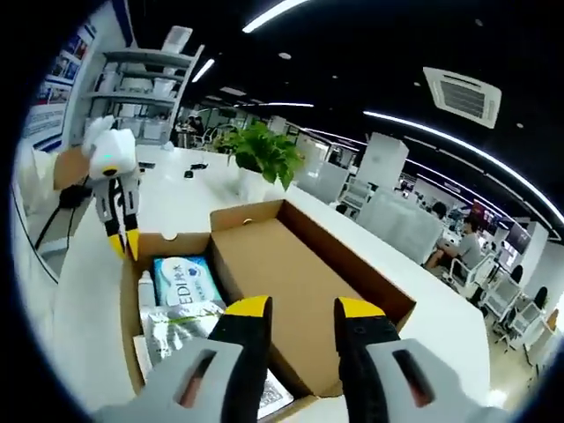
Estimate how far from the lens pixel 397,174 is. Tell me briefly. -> Estimated at 4.87 m.
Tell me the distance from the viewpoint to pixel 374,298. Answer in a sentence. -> It's 0.23 m away.
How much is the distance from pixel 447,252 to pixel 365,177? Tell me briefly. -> 3.85 m or so.
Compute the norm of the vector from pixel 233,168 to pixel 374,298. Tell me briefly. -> About 1.27 m.
